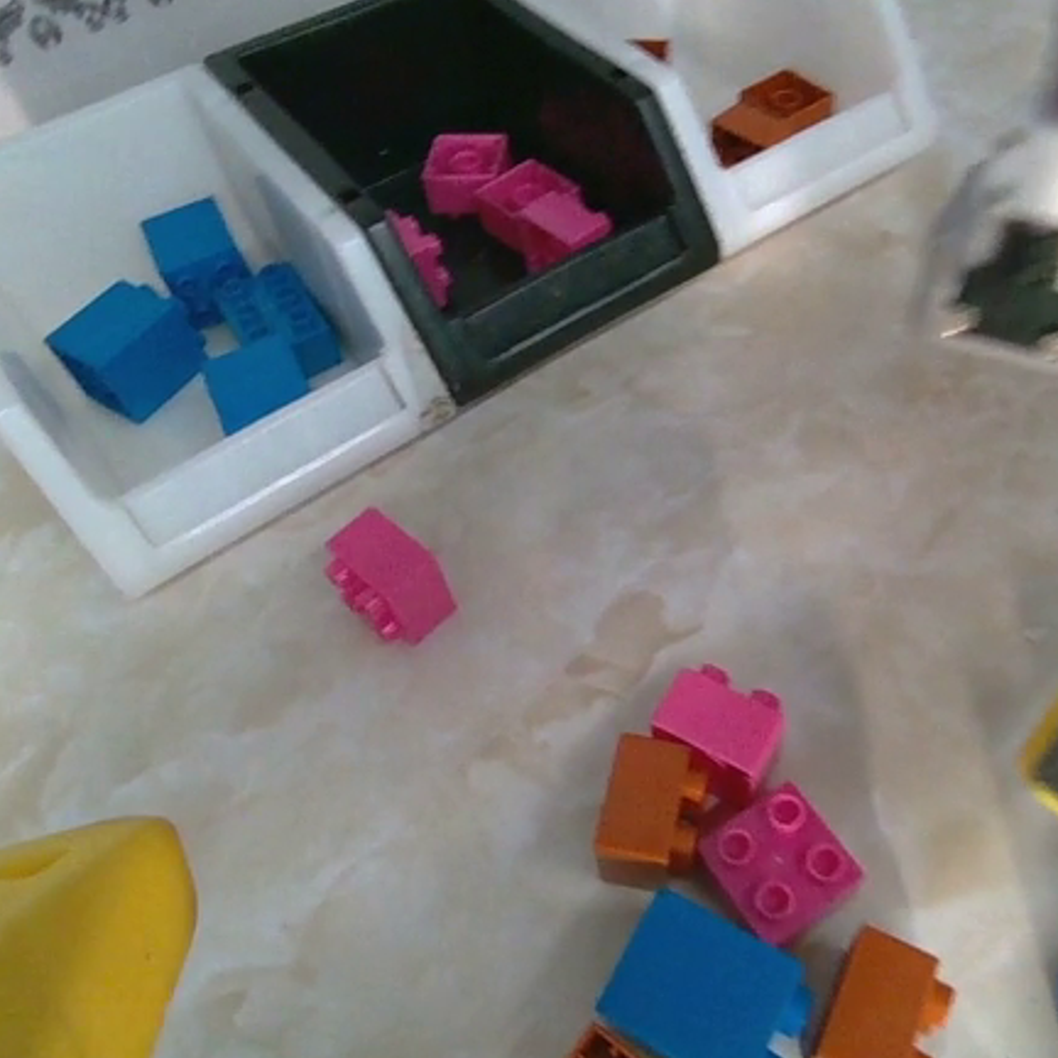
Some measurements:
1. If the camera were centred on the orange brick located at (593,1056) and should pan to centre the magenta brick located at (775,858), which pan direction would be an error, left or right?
left
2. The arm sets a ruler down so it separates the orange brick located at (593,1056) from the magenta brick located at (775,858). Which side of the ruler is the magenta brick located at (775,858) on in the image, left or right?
right
